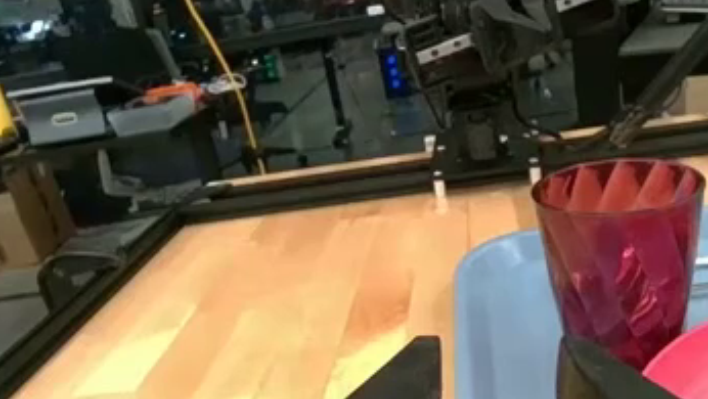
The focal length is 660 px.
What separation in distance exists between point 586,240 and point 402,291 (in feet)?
0.794

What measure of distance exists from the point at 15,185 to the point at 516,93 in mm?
3310

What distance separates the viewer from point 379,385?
8.3 cm

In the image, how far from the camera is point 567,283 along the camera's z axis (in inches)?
13.87

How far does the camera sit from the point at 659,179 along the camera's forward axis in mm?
366

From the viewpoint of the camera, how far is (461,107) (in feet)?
2.395

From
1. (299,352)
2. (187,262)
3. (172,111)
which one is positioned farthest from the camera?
(172,111)

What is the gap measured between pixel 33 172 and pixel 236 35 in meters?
1.257

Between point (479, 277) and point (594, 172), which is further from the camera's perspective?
point (479, 277)

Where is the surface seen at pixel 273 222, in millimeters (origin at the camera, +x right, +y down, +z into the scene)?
(-91, 27, 787)

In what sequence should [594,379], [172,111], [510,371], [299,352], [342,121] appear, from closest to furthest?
[594,379] < [510,371] < [299,352] < [172,111] < [342,121]

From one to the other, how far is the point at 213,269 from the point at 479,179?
0.309 meters

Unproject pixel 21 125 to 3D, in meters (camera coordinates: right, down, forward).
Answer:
(-1.075, -0.234, 2.325)

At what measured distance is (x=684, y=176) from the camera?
0.348 metres

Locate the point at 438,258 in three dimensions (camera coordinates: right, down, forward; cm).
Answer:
(7.9, 5.5, 60.0)

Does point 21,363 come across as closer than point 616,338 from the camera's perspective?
No

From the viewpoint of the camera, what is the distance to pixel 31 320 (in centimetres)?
293.1

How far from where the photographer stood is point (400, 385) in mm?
82

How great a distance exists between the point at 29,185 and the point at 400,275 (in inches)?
134.67

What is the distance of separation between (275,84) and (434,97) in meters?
3.144

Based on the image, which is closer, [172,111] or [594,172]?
[594,172]

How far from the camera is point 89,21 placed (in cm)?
365.4

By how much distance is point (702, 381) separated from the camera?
328 mm
